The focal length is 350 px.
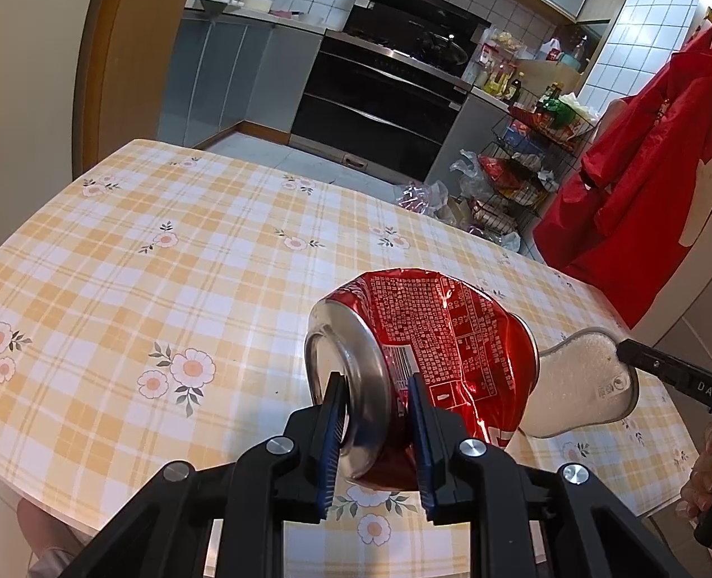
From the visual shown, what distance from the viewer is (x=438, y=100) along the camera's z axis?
5.776 ft

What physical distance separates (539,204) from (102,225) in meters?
1.653

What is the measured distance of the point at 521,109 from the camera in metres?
1.306

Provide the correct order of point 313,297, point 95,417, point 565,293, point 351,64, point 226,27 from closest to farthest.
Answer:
1. point 95,417
2. point 313,297
3. point 565,293
4. point 226,27
5. point 351,64

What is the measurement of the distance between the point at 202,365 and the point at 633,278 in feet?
3.128

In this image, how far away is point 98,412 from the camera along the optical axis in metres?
0.198

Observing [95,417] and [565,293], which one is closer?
[95,417]

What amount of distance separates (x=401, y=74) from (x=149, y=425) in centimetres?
202.8

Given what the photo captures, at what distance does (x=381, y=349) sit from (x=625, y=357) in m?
0.235

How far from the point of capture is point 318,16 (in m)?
1.859

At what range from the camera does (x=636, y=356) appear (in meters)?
0.204

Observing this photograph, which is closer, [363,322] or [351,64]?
[363,322]

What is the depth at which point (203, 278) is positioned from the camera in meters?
0.342

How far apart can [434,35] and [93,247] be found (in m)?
2.045

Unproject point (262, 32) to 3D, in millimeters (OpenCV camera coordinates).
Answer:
(-532, -1403, 1457)

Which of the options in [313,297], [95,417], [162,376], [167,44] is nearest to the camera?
[95,417]

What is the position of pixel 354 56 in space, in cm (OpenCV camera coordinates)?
(-2.9, -132.3, 164.4)

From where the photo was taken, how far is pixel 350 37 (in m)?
1.565

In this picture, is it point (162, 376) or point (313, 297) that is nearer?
point (162, 376)

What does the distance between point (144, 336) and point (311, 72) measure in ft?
6.433

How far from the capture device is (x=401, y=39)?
186.2 cm

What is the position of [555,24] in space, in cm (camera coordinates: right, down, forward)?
(140.5, -193.0, 161.7)

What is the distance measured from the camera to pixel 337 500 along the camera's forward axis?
22.3 centimetres
